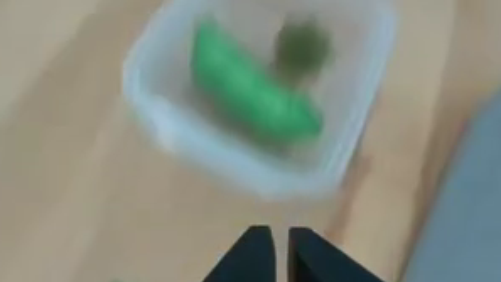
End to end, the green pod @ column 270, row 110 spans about 8.6cm.
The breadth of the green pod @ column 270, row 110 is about 3.4cm.
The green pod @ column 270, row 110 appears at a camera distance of 32.2cm.
